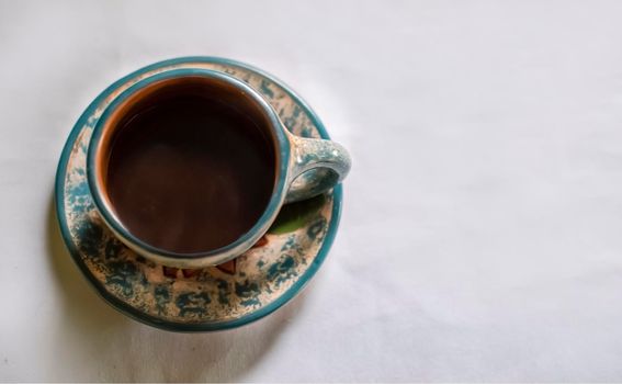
[request] Looking at this photo, what's the depth of the cup rim near (199, 255), in m? Tell me briefly.
[reply] Close to 0.388 m.
[request] Before the grasp: does the coffee cup near (201, 167) fit within a 0.2 m grip aperture?
[reply] Yep
[request] How far should the jaws open to grab the cup rim near (199, 255), in m? Tell me briefly.
[reply] 0.088 m wide.
[request] Edge to edge, how wide is the saucer near (212, 283), in m? Tell me briefly.
[reply] Best guess: 0.135 m.
[request] Any idea how wide the ceramic cup near (289, 182) is, in m? Tell me briefly.
[reply] Just about 0.086 m.
[request] How far off is the teal saucer rim near (127, 306) from the cup rim near (199, 255), in m? Answer in a sentence.
[reply] My estimate is 0.061 m.
[request] Do you know how wide the teal saucer rim near (127, 306) is, in m? Tell me briefly.
[reply] 0.137 m
